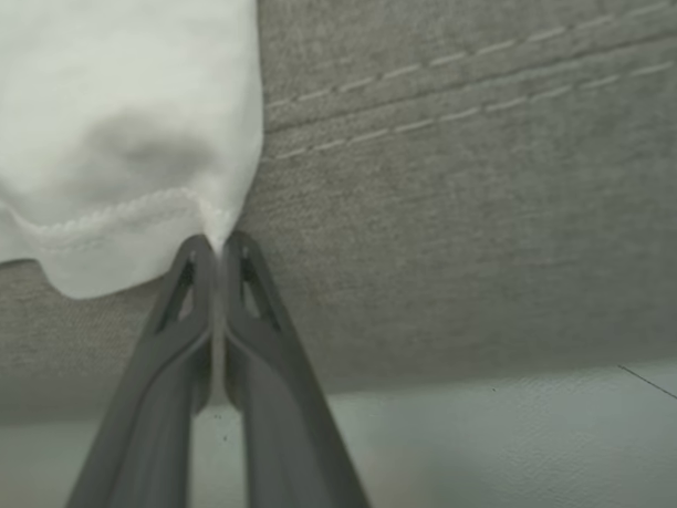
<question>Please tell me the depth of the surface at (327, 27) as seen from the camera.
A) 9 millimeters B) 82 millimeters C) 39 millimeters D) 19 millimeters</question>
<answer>B) 82 millimeters</answer>
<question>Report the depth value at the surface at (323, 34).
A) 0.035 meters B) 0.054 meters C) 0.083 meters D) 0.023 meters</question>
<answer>C) 0.083 meters</answer>
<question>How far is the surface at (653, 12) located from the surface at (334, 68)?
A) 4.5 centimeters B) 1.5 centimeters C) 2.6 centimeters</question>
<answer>A) 4.5 centimeters</answer>
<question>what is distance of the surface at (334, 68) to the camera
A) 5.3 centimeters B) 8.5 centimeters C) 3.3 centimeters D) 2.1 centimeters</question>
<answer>B) 8.5 centimeters</answer>
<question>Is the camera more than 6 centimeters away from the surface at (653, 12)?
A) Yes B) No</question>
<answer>A) Yes</answer>
